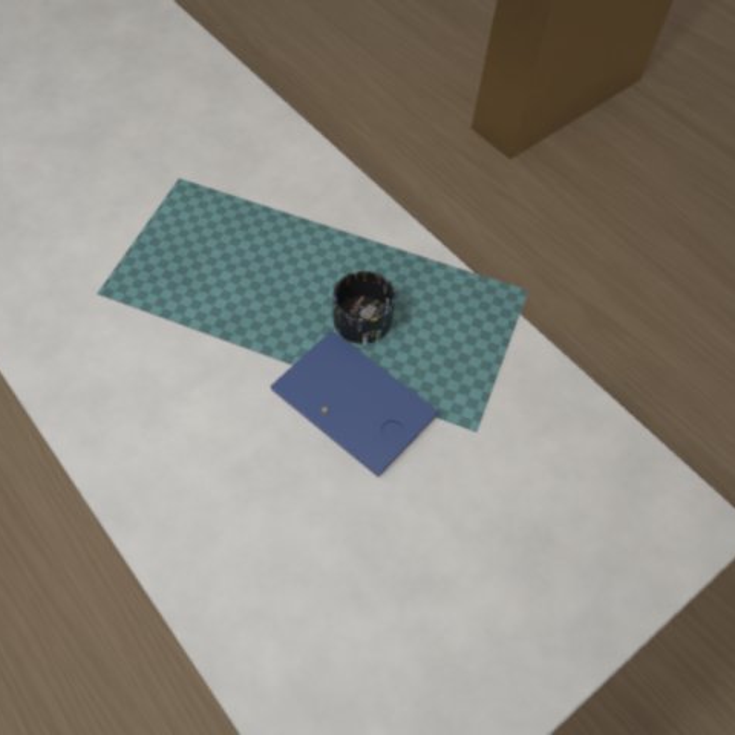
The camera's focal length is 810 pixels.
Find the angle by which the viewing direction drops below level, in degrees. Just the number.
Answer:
58
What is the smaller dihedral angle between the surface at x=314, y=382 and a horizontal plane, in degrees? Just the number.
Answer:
0
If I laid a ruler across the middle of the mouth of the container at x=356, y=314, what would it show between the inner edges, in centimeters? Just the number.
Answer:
6
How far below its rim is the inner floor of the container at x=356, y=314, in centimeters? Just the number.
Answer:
4
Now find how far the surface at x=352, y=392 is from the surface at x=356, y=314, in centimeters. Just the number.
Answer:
11
